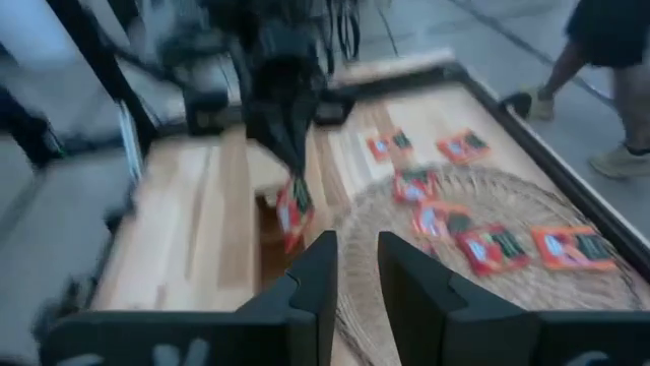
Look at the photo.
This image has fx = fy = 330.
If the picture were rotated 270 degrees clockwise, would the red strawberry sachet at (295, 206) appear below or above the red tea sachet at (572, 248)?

below

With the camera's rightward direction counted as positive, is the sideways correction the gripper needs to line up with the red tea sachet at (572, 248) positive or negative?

positive

